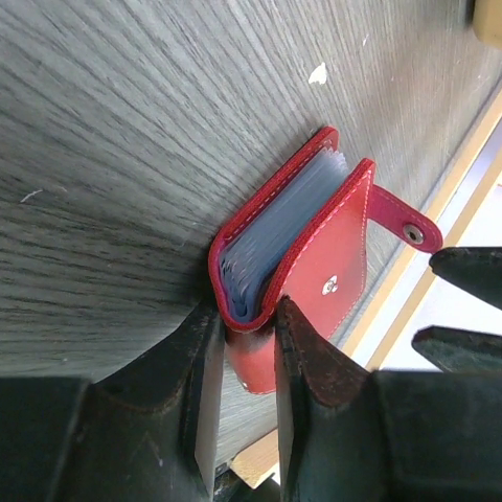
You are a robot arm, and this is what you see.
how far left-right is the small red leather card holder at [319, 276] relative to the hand Close to 25 millimetres to the right.
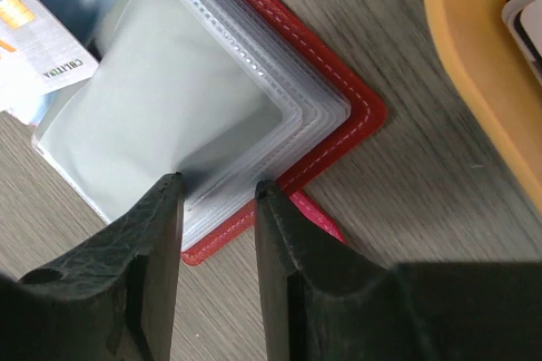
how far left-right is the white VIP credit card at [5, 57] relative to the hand Close to 65 millimetres to the left.
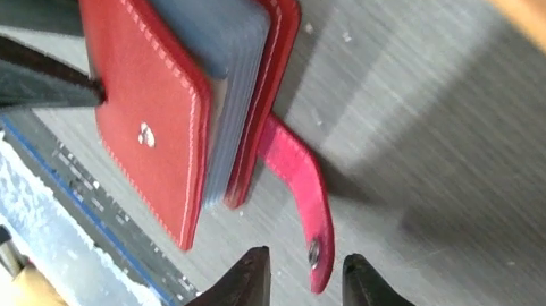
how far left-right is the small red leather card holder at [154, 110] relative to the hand Close to 42 millimetres to the left.
